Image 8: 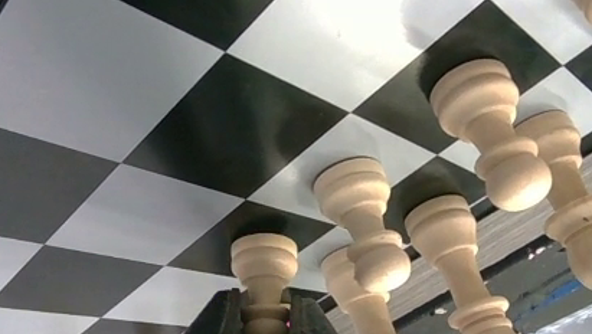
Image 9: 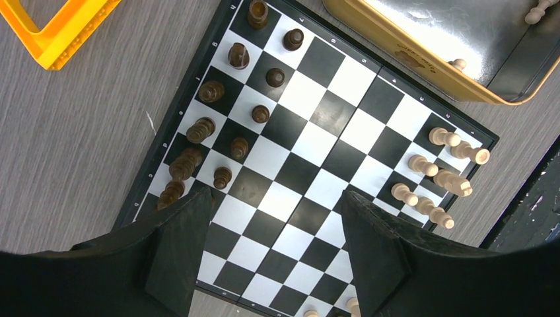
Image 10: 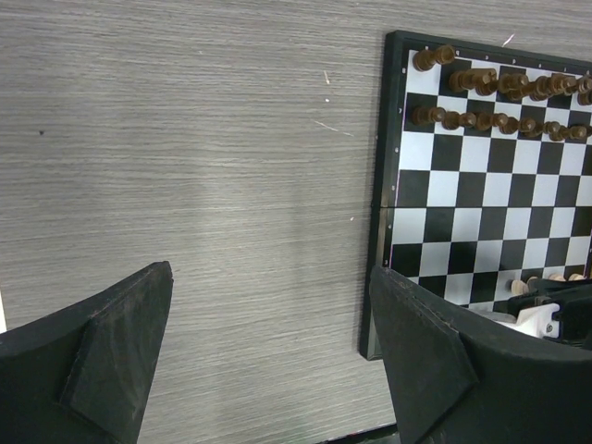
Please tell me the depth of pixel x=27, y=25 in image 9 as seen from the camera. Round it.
22 centimeters

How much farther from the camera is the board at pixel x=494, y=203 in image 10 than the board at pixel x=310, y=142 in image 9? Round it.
13 centimeters

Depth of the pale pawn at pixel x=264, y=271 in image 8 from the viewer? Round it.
15 centimeters

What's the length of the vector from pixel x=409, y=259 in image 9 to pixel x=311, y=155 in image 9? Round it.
19 centimeters

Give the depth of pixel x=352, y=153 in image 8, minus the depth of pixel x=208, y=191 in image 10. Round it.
-17 centimeters

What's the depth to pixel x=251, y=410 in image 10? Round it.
35 centimeters

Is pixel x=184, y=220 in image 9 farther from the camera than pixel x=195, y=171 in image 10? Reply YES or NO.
NO

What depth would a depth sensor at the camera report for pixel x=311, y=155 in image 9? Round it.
26 centimeters

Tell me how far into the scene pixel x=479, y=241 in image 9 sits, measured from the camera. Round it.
32 centimeters

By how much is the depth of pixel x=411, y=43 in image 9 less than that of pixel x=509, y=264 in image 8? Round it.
6 centimeters

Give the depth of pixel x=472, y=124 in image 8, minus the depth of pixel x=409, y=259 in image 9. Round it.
5 centimeters

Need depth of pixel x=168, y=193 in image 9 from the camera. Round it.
24 centimeters

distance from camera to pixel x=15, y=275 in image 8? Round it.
14 centimeters

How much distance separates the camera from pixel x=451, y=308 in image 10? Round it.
10 centimeters

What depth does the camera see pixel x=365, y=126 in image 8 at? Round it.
13 centimeters

